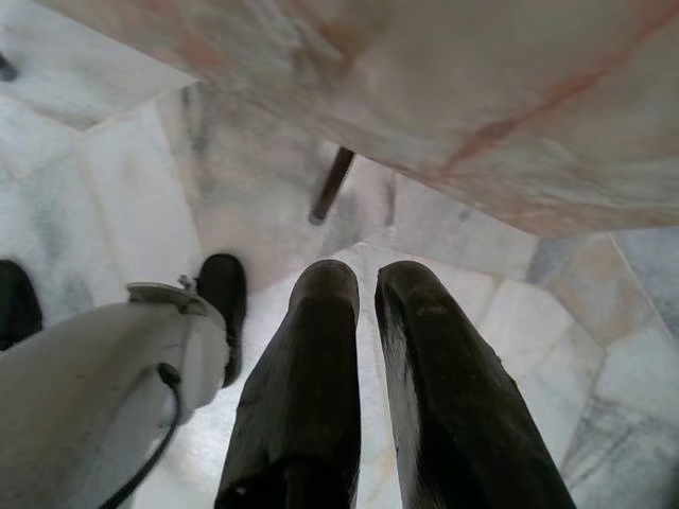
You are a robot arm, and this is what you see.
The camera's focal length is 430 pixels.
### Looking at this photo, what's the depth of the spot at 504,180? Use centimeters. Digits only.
34.1

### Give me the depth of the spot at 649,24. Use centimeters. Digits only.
14.1

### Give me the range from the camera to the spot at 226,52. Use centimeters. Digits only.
28.6

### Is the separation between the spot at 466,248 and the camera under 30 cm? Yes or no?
no

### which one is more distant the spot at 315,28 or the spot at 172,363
spot at 172,363

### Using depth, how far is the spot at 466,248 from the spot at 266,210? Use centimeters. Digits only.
32.8

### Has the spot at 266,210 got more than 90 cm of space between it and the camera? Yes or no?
no

